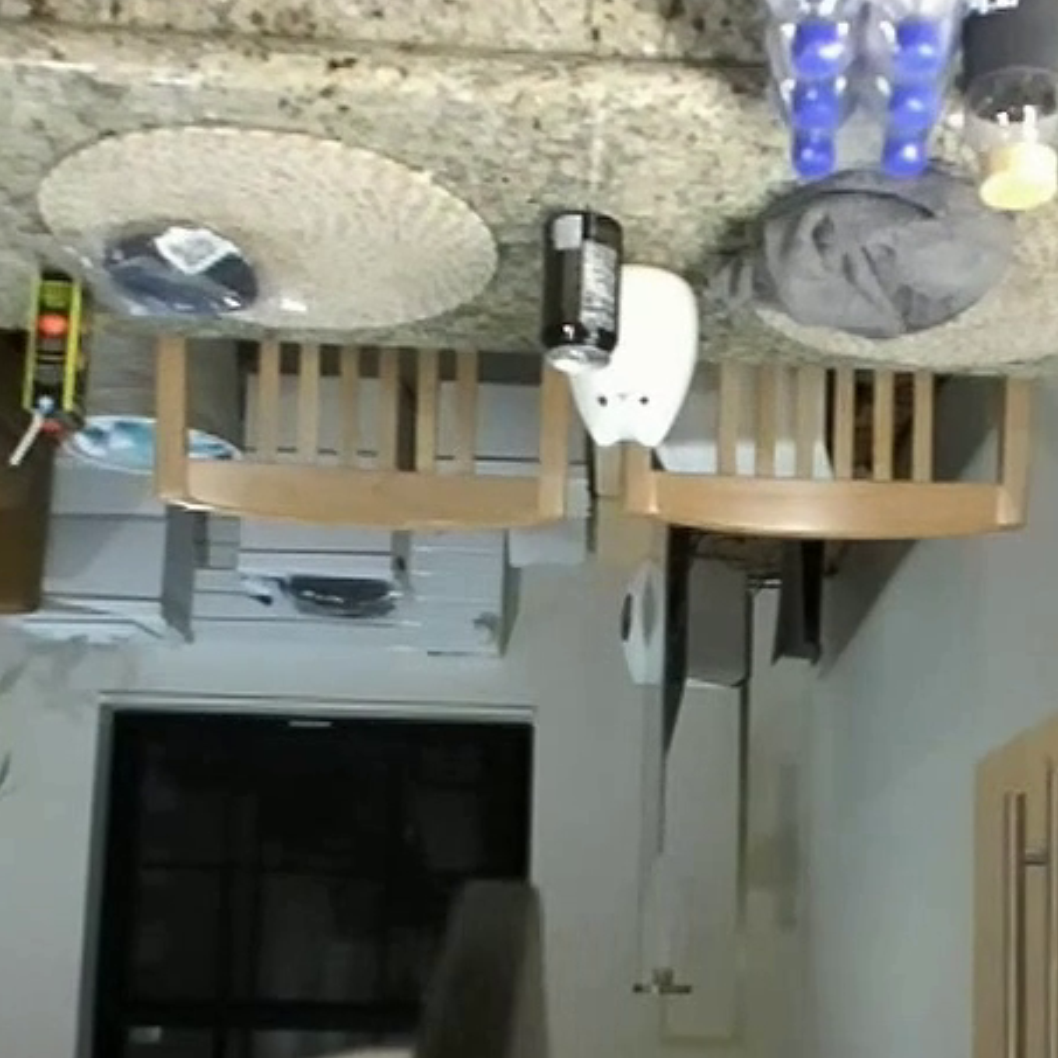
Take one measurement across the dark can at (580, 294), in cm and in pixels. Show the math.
Physical span ≈ 12.9 cm
Endpoints: (578, 370), (584, 211)
Span in the image = √((584 - 578)² + (370 - 211)²) = 159 px
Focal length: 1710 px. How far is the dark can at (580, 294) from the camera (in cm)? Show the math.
Depth = focal length · physical span / span in the image = 1710 · 12.9 / 159 = 138.7 cm
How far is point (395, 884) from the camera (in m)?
5.02
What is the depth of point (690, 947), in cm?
464.3
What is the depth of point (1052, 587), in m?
2.21
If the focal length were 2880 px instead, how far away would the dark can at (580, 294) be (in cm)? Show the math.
Depth = focal length · physical span / span in the image = 2880 · 12.9 / 159 = 233.7 cm
